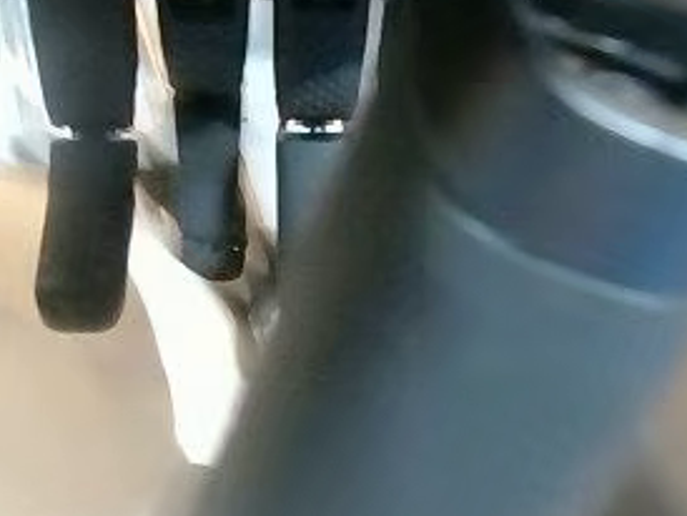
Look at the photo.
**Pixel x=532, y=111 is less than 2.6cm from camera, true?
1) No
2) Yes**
1

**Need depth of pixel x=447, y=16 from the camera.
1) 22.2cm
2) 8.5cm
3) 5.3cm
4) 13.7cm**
3

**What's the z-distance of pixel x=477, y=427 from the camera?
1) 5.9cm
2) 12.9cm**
1

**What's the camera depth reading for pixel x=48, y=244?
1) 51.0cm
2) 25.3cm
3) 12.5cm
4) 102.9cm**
3

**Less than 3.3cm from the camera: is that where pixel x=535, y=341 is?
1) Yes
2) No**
2

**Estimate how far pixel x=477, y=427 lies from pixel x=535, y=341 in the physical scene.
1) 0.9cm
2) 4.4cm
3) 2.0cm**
1

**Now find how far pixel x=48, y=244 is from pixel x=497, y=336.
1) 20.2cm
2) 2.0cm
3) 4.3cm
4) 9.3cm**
4

